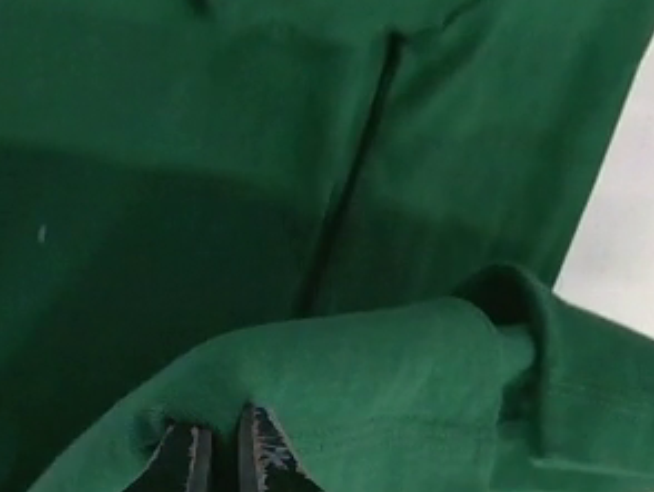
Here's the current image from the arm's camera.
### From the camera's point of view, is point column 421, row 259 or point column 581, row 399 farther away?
Point column 421, row 259

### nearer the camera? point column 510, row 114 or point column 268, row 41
Point column 268, row 41

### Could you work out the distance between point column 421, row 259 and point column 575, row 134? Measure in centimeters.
8.0 centimetres

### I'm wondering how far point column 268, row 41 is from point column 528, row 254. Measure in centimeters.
15.2 centimetres

